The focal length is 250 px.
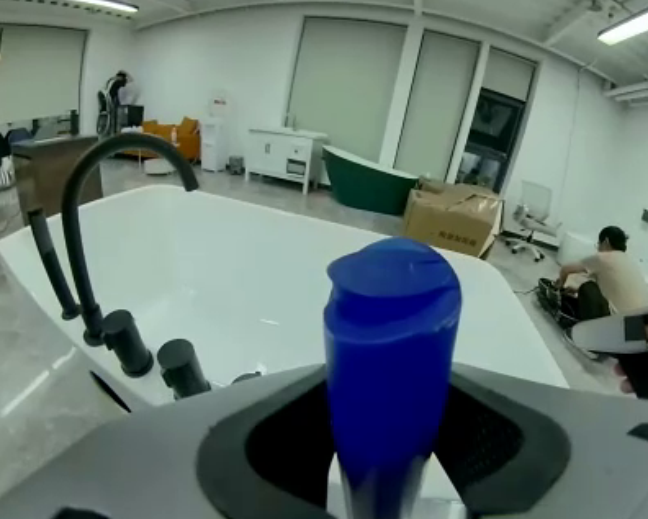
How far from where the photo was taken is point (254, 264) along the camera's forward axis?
96.2 cm

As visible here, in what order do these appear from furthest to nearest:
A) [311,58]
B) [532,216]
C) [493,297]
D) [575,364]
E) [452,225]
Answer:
[311,58]
[532,216]
[452,225]
[575,364]
[493,297]

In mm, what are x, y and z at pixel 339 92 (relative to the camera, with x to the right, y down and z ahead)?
(134, -2362, 3100)

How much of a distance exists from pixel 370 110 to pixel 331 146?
78.3 centimetres

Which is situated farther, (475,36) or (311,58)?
(311,58)

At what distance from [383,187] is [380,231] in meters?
0.693

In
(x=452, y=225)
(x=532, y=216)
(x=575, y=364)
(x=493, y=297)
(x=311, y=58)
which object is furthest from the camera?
(x=311, y=58)

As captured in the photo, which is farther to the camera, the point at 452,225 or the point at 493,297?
the point at 452,225

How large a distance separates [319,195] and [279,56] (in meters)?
2.220

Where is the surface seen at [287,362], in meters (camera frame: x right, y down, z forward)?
(-0.140, 0.370, 0.879)

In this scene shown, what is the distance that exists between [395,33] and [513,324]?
12.510 ft

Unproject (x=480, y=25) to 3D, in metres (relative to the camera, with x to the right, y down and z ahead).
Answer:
(1.769, -2.943, 1.915)

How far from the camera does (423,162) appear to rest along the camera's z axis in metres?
3.123

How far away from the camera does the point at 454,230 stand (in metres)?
1.892

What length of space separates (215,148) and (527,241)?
15.542ft

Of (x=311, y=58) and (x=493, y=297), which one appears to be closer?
(x=493, y=297)

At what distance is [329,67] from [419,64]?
1.267 metres

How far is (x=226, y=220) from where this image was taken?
0.949 metres

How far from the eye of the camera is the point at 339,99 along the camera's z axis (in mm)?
3136

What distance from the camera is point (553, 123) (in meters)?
2.093

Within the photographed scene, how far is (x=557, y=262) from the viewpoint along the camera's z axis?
2.266 meters

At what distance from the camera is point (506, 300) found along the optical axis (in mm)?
553

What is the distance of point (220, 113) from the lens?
3.506 metres
